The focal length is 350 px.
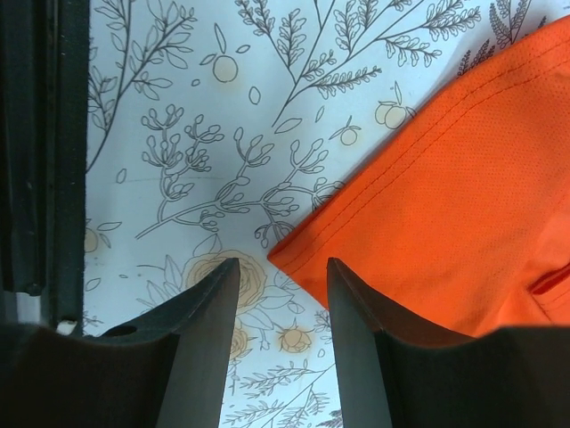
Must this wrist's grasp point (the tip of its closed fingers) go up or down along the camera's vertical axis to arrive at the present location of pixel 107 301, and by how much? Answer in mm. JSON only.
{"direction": "down", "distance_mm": 21}

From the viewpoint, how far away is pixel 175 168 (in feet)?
0.461

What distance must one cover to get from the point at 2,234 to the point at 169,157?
0.079 m

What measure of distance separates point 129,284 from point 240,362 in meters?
0.079

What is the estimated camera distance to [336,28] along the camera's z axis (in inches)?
4.85

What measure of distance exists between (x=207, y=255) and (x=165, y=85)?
2.96 inches

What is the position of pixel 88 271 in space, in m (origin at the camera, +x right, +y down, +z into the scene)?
(-0.089, 0.024, 0.158)

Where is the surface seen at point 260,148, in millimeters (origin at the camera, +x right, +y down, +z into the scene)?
(-10, -28, 141)

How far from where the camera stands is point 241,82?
5.04 inches

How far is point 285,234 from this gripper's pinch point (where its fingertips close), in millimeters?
17

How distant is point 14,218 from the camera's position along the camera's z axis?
0.143m

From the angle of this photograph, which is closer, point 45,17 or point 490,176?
point 45,17

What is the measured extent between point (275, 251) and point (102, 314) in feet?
0.299

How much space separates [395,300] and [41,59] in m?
0.180

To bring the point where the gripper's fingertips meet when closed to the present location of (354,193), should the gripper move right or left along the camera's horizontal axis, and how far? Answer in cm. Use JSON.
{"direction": "right", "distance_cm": 3.1}

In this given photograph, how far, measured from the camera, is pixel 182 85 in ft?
0.412

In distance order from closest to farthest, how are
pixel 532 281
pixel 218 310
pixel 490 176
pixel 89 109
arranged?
1. pixel 218 310
2. pixel 89 109
3. pixel 490 176
4. pixel 532 281

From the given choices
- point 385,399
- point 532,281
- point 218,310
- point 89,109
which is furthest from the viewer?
point 532,281

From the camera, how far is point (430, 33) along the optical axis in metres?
0.128

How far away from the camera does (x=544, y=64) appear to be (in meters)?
0.123

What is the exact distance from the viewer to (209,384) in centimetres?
9.3

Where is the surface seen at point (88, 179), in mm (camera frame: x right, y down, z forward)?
(-78, -15, 138)

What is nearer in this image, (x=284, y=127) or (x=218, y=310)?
(x=218, y=310)

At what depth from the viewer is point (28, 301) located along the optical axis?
0.539 feet

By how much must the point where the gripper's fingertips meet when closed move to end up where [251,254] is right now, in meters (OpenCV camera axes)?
(-0.014, -0.002, 0.016)

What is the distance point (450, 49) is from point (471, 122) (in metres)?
0.030

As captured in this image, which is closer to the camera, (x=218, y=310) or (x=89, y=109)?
(x=218, y=310)
